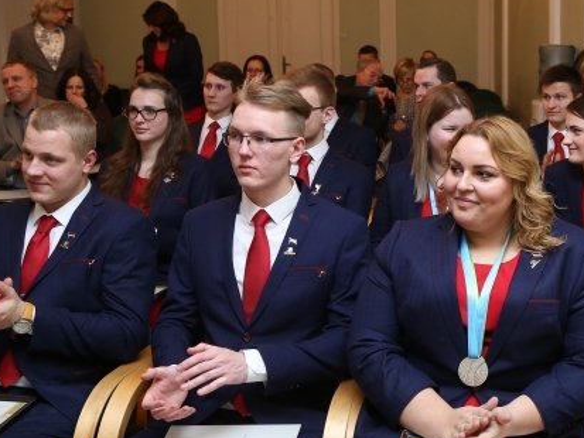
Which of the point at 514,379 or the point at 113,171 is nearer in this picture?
the point at 514,379

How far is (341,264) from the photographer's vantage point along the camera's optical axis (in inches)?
97.7

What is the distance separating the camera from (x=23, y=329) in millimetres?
2498

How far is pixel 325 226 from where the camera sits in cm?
252

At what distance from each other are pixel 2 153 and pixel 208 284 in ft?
10.8

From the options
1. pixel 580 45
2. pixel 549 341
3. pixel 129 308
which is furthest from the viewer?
pixel 580 45

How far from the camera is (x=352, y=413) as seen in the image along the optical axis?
224 centimetres

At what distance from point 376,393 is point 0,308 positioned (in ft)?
3.13

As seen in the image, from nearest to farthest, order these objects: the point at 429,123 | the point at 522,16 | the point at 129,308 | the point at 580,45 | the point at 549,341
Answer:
1. the point at 549,341
2. the point at 129,308
3. the point at 429,123
4. the point at 580,45
5. the point at 522,16

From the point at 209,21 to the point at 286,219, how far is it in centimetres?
1088

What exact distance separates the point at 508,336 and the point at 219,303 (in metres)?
0.78

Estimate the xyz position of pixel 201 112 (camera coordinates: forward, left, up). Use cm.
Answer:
(704, 66, 79)

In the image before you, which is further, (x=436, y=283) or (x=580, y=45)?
(x=580, y=45)

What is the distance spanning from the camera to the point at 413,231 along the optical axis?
2345 millimetres

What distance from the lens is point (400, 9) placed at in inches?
508

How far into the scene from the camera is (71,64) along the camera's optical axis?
280 inches

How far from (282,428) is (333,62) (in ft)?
36.5

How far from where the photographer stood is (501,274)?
2.21 m

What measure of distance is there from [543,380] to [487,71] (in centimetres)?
1125

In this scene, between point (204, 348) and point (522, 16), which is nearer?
point (204, 348)

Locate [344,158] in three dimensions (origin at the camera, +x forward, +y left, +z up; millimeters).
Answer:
(3959, -221, 253)

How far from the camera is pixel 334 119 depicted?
4.39 meters

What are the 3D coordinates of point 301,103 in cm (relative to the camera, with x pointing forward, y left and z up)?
(264, -3, 32)
